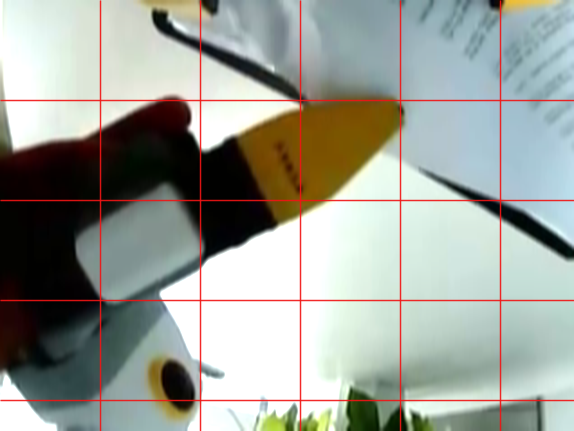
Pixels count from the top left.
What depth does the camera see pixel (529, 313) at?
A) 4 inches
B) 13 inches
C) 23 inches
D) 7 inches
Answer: B)
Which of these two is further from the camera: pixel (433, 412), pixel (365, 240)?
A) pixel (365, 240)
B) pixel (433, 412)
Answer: B)
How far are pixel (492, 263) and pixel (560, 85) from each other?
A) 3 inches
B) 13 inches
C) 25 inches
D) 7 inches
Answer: D)
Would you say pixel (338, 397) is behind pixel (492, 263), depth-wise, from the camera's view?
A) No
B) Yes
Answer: B)
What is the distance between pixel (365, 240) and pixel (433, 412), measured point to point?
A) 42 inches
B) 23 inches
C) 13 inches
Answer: A)
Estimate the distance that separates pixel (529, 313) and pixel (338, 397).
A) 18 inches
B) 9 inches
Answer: A)
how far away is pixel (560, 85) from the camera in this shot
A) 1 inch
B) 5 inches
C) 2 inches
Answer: B)
